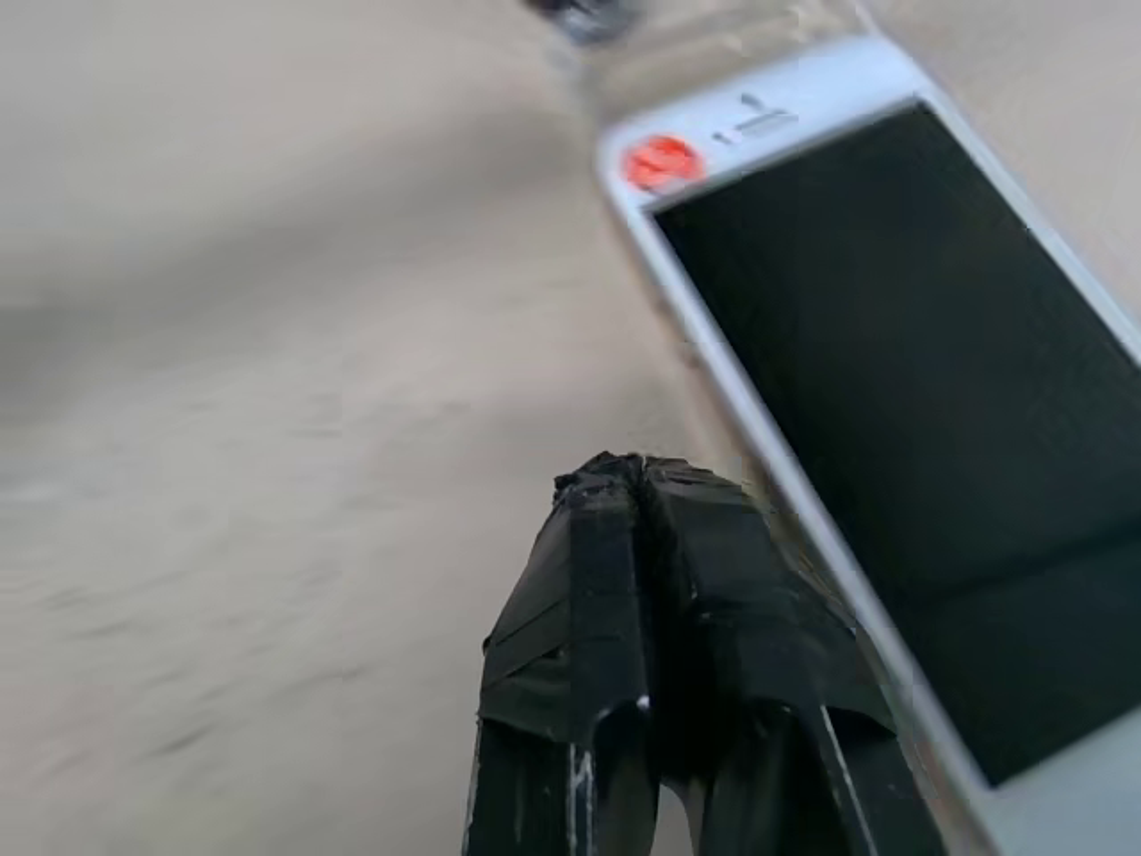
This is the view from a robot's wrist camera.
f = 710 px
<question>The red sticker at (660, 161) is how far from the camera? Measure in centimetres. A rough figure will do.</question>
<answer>Roughly 12 cm.</answer>
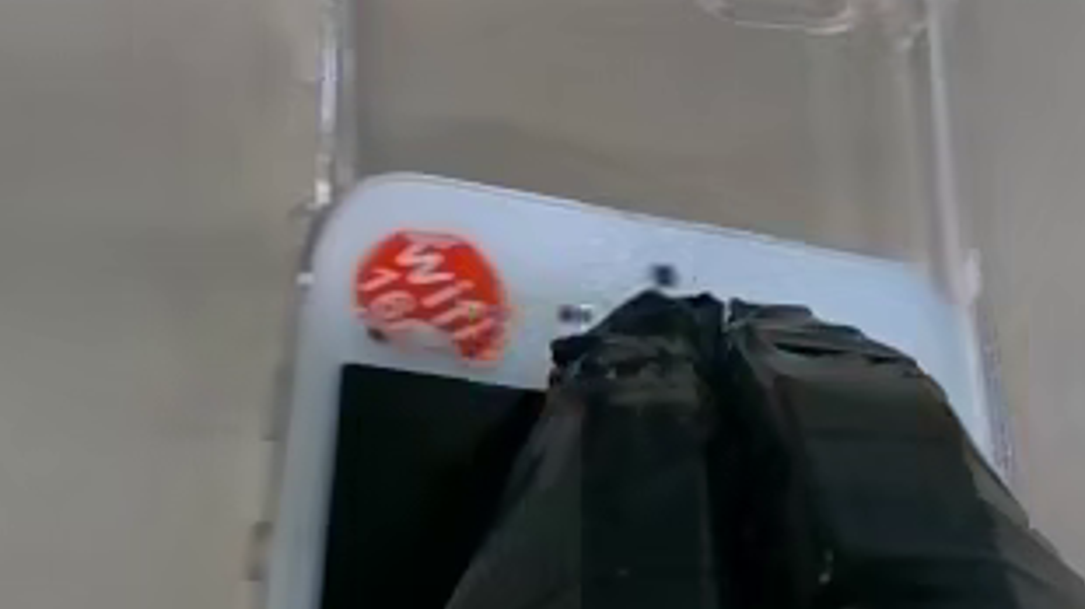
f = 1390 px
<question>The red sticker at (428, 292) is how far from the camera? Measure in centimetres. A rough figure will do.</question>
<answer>Roughly 10 cm.</answer>
